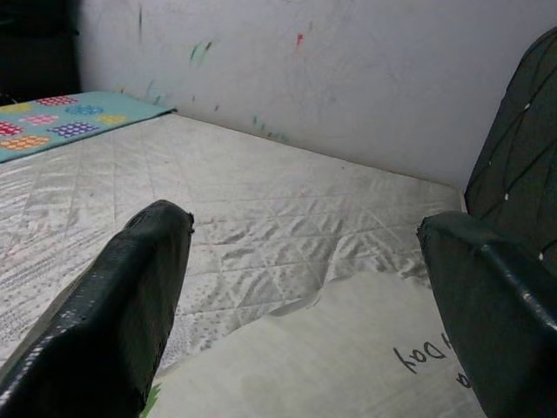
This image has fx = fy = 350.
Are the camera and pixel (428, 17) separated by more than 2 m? No.
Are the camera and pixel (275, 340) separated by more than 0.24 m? Yes.
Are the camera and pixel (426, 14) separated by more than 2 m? No.
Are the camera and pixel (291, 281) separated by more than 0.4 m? Yes.
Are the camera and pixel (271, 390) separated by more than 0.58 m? No.
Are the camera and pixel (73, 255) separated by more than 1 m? No.
